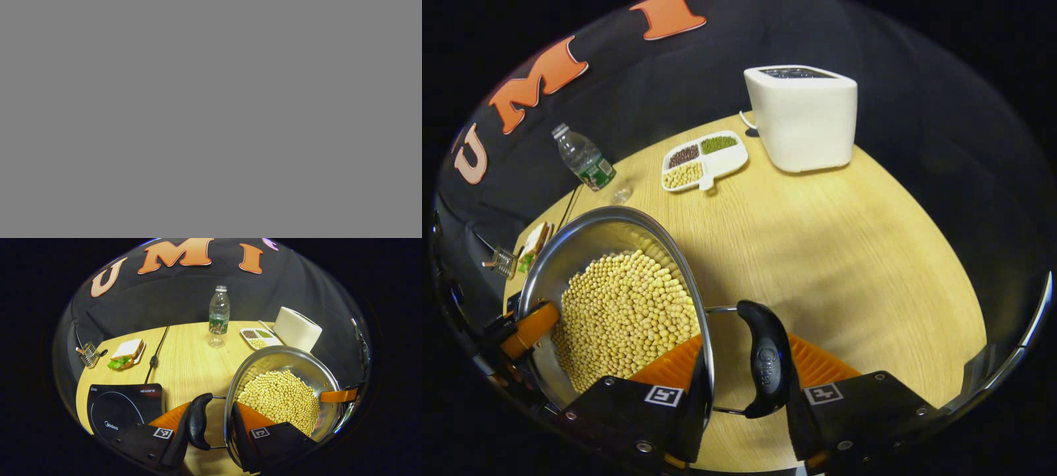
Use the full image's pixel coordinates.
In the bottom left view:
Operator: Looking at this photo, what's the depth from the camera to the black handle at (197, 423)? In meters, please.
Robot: Looks like 0.092 m.
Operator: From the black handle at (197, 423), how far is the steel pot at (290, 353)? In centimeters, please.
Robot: About 22.5 cm.
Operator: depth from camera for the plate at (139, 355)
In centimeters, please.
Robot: Somewhere near 28.4 cm.
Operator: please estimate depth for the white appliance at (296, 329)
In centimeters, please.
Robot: 27.2 cm from the camera.
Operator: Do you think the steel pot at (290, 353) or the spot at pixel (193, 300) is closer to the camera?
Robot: The steel pot at (290, 353) is closest.
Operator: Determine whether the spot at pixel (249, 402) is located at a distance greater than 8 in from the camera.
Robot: no
